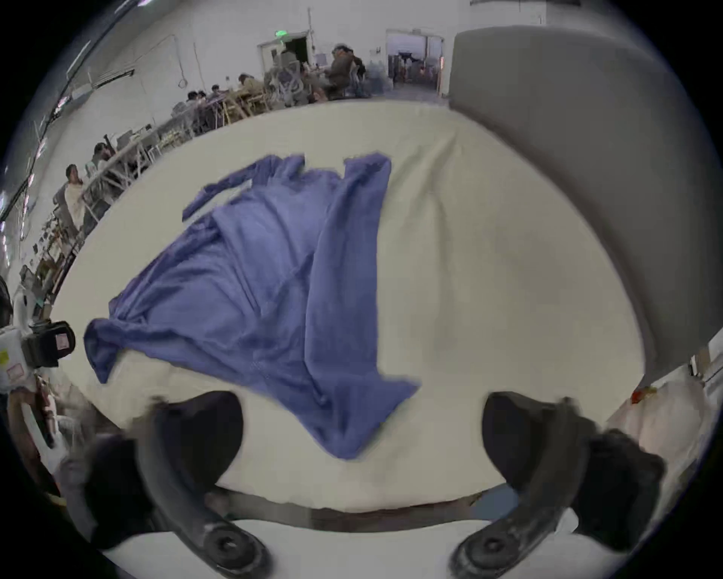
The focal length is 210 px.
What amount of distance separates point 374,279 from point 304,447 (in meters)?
0.184

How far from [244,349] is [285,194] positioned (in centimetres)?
23.9

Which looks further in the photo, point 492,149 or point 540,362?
point 492,149

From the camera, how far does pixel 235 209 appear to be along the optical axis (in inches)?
11.47

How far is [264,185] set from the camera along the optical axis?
0.337 meters

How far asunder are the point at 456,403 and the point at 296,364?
0.503 ft

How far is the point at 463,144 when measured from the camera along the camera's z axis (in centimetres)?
48.2

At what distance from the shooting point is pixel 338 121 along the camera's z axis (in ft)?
2.000

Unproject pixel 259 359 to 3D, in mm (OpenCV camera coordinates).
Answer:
(-101, 69, 189)

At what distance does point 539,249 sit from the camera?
0.857ft

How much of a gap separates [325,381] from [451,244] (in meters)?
0.222

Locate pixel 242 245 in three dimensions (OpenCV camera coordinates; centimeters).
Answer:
(-15.9, -5.9, 25.5)

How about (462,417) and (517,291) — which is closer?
(462,417)

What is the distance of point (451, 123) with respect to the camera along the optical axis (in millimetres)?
628

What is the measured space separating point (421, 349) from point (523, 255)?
219 millimetres

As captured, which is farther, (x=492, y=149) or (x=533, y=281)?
(x=492, y=149)

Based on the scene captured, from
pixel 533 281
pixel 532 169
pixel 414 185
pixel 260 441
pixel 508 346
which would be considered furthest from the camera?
pixel 532 169

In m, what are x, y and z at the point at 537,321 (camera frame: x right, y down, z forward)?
(0.214, 0.038, 0.201)

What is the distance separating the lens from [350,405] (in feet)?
0.552

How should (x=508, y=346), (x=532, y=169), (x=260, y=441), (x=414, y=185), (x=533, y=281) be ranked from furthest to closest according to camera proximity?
(x=532, y=169), (x=414, y=185), (x=533, y=281), (x=508, y=346), (x=260, y=441)

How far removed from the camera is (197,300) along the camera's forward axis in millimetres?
221

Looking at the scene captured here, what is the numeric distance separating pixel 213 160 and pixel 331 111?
1.848 feet

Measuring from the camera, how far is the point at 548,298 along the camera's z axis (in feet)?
0.709
